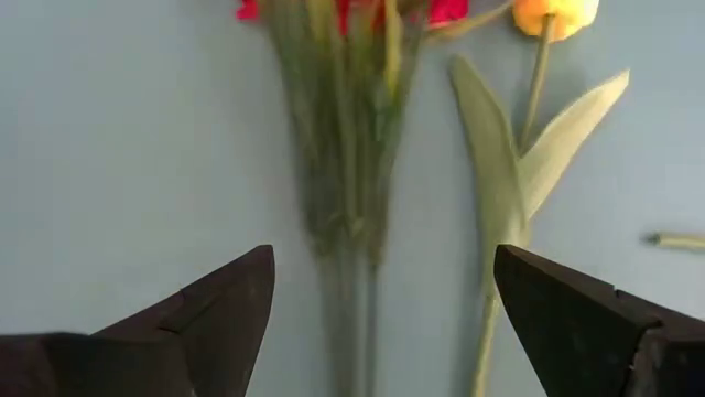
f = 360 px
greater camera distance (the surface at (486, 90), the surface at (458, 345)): The surface at (486, 90).
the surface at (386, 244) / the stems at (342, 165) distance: 3.4 cm.
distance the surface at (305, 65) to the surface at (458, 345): 12.3 cm.
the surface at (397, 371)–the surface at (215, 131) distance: 11.6 cm.
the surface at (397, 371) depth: 12.2 cm.
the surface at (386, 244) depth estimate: 13.6 cm.
